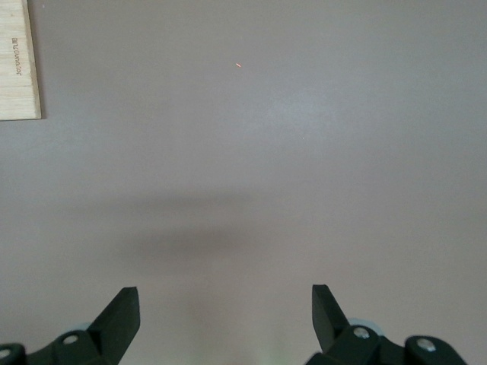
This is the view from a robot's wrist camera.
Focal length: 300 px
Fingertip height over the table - 456 millimetres.
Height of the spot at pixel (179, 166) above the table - 0 millimetres.
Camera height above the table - 610 millimetres.
